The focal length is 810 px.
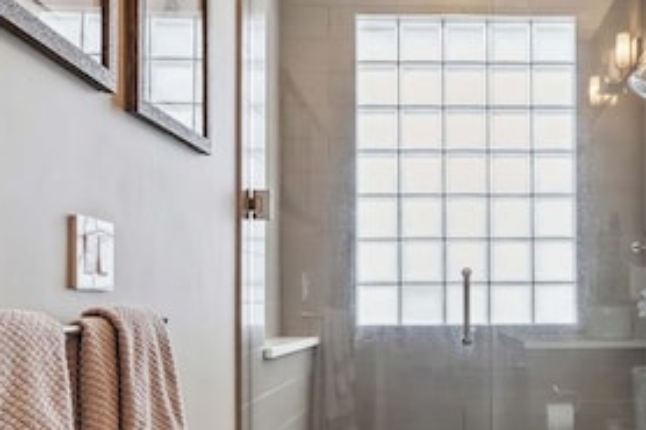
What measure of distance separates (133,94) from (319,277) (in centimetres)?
153

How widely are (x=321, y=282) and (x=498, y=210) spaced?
693mm

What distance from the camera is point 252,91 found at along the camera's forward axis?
2472 mm

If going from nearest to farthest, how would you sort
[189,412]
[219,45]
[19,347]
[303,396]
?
[19,347]
[189,412]
[219,45]
[303,396]

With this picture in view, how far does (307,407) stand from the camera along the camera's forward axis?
287 cm

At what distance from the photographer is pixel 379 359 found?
294 centimetres

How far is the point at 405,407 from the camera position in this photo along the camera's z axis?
292 cm

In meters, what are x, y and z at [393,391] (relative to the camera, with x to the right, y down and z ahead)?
(0.26, 0.65, 2.93)

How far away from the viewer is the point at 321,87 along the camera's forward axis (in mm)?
3037

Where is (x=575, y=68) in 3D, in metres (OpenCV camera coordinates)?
(0.90, -0.52, 2.86)

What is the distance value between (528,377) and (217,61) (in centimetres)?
150

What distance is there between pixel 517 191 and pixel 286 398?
3.59 feet

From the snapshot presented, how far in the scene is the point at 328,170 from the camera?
9.80 feet

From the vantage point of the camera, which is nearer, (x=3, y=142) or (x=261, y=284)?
(x=3, y=142)

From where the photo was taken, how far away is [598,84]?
9.26ft

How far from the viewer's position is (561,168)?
2821mm

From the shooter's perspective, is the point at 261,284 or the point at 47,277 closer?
the point at 47,277

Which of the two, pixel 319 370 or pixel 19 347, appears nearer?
pixel 19 347

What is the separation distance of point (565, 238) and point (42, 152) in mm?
2015

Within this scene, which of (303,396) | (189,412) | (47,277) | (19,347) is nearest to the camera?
(19,347)

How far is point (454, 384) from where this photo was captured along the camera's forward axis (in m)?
2.89

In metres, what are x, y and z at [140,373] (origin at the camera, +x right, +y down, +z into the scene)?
(-0.26, 0.23, 1.23)

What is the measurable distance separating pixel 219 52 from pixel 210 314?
68cm
